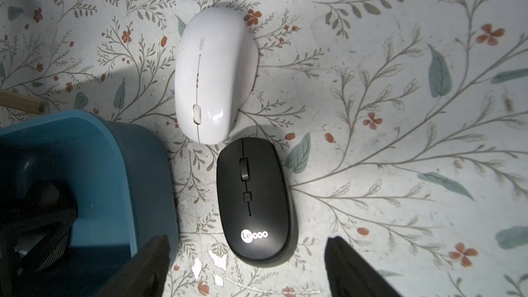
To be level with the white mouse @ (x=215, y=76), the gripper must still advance 10 cm.
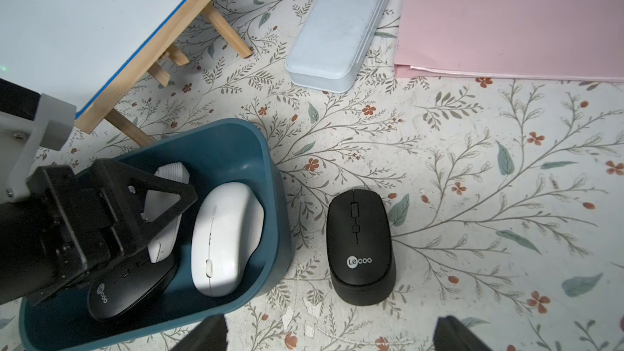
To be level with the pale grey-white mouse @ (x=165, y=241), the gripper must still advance 11 cm.
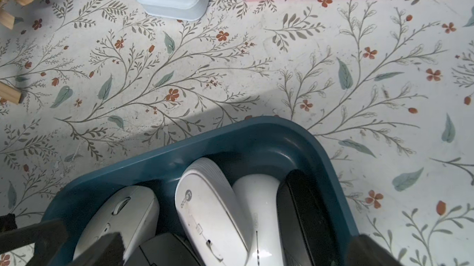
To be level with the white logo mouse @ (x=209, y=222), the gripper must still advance 6 cm.
